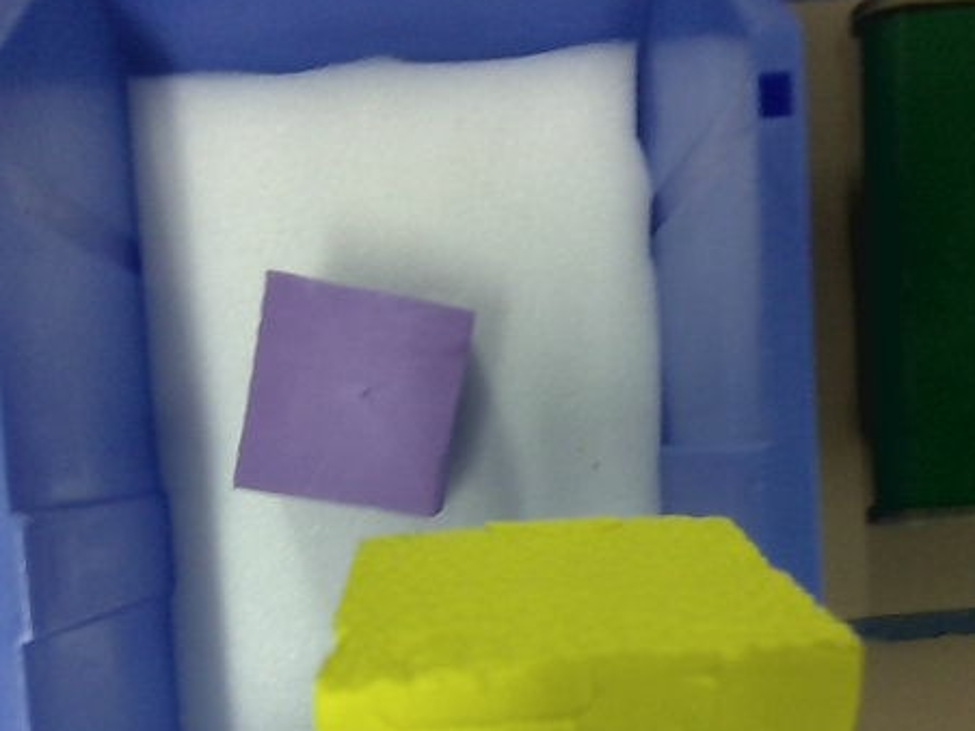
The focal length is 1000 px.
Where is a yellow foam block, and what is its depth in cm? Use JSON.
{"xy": [586, 723], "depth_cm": 11.1}
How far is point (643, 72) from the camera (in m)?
0.338
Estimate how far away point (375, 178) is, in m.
0.337
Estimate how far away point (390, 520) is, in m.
0.343
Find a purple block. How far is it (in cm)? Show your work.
Pixel: (357, 383)
Edges: (337, 500), (371, 291)
Size in the image = sqrt((371 - 337)^2 + (500 - 291)^2) = 212 px
True size: about 5.9 cm
Distance = focal length * true size / size in the image = 1000 * 5.9 / 212 = 27.8 cm
